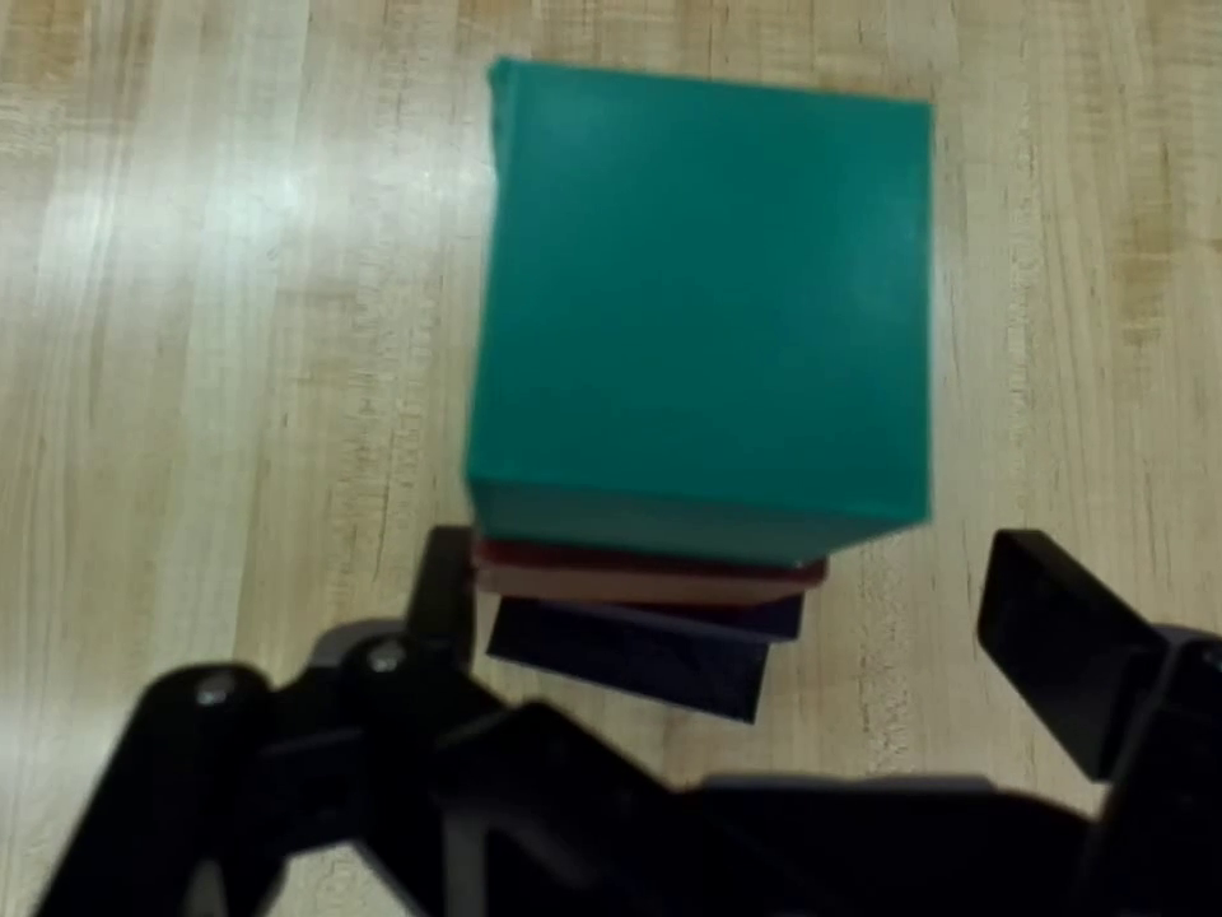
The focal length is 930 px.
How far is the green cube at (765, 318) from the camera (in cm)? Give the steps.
Real size ~ 4.4 cm
Edges: (483, 301), (929, 329)
Size in pixels = sqrt((929 - 483)**2 + (329 - 301)**2) = 447 px
Distance = focal length * real size / size in pixels = 930 * 4.4 / 447 = 9.2 cm
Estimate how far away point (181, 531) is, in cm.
29.5
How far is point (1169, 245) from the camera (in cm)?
33.1
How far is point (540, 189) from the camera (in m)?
0.093
